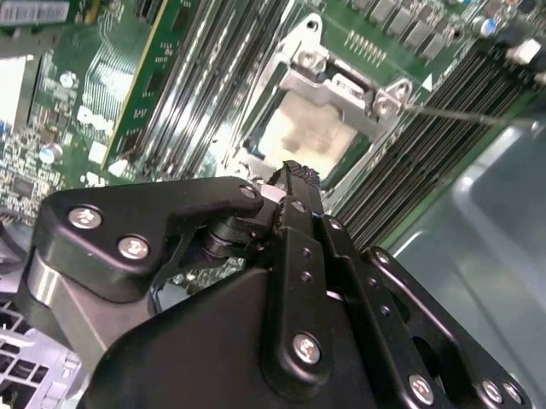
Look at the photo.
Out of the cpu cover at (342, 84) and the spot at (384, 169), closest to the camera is the cpu cover at (342, 84).
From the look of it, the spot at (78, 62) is 6.5 inches from the camera.
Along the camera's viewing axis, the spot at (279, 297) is 2.8 inches out.
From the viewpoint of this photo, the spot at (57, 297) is 2.6 inches away.
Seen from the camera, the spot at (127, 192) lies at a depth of 3.2 inches.
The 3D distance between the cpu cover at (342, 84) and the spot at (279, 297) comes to 4.8 inches.
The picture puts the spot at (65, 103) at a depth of 6.9 inches.
